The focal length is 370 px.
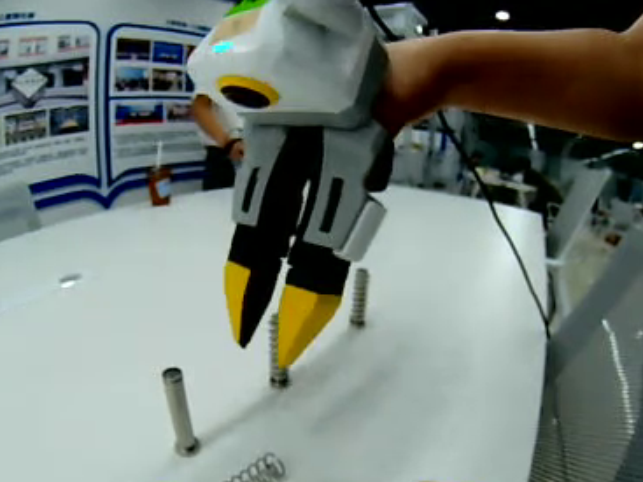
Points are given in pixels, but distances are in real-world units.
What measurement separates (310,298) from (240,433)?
0.112 m

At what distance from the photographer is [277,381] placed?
25.7 centimetres

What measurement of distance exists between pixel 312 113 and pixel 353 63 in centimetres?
3.2

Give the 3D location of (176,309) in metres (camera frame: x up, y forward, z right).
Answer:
(-0.071, 0.379, -0.159)

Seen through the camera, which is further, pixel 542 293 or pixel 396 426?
pixel 542 293

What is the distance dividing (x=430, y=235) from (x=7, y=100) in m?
2.211

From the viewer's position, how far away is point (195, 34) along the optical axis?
243.4 cm

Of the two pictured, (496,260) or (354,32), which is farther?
(496,260)

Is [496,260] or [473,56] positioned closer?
[473,56]

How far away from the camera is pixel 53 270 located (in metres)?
0.500

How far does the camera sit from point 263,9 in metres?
0.128

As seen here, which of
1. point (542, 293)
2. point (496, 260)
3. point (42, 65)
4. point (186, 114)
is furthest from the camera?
point (186, 114)

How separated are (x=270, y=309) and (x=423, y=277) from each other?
239mm

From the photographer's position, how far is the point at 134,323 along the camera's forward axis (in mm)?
343

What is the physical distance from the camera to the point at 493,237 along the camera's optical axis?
0.836 m

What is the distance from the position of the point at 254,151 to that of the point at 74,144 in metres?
2.276

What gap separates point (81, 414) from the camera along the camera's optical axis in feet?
0.670

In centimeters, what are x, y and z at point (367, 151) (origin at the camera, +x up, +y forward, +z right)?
(4.1, 16.7, 2.1)

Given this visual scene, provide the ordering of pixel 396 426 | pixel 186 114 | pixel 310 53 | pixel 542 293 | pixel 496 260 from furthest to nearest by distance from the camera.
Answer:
1. pixel 186 114
2. pixel 496 260
3. pixel 542 293
4. pixel 396 426
5. pixel 310 53

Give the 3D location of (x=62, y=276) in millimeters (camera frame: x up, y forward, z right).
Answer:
(-36, 478, -403)

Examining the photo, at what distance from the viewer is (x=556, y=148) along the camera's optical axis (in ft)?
12.446

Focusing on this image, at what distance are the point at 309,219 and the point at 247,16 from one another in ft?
0.327

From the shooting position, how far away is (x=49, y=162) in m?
1.738
